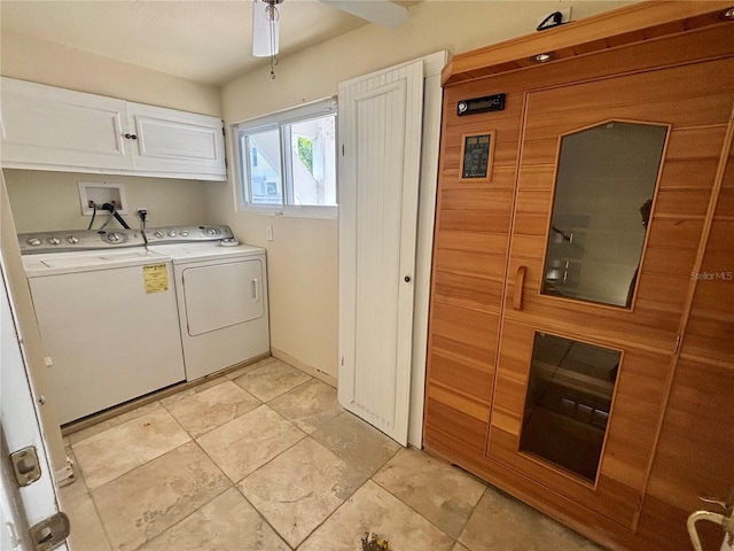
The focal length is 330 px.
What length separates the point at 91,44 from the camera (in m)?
2.06

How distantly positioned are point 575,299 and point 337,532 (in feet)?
4.69

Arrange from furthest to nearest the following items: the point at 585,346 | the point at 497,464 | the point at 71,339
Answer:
the point at 71,339 > the point at 497,464 > the point at 585,346

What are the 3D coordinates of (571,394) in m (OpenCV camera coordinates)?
(0.90, 0.52, 1.44)

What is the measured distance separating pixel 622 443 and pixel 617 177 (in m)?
1.03

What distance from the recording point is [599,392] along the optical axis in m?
1.35

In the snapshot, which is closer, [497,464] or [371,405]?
[497,464]

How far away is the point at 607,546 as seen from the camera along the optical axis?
54.1 inches

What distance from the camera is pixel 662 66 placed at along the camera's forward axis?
1.05 meters

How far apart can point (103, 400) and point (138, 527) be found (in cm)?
102

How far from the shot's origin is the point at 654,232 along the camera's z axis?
113 centimetres

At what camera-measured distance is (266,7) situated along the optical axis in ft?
4.38

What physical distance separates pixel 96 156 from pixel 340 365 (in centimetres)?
220

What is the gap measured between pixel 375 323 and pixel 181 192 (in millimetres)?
2298

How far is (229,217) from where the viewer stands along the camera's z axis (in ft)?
10.1

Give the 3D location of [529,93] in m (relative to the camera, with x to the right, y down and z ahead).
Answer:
(0.64, -0.72, 1.29)

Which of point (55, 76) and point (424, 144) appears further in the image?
point (55, 76)

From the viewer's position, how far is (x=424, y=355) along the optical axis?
5.96ft

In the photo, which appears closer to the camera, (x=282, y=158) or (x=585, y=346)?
(x=585, y=346)

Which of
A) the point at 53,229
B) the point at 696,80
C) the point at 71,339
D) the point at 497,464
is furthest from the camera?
the point at 53,229

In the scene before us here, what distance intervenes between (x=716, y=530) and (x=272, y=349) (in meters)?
2.84

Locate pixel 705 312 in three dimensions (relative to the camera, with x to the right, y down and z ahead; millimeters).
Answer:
(1110, 122, 1068)

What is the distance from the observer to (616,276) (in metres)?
1.26
